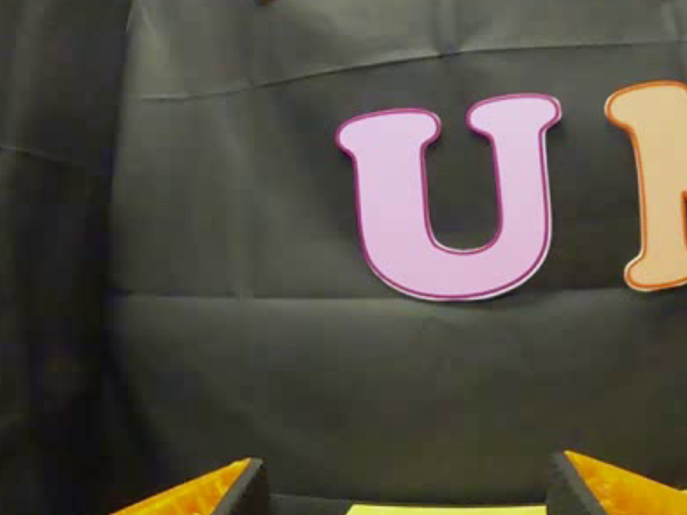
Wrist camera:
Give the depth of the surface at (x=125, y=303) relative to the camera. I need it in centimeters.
89.3 centimeters, roughly.
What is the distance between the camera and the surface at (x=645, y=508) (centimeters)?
10.1 centimeters from the camera.
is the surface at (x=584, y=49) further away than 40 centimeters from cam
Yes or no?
yes
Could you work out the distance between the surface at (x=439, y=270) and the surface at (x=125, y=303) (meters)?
0.527 meters
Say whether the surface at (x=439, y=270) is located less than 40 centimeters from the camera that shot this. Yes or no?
no
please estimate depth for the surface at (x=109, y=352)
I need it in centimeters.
About 87.7 centimeters from the camera.
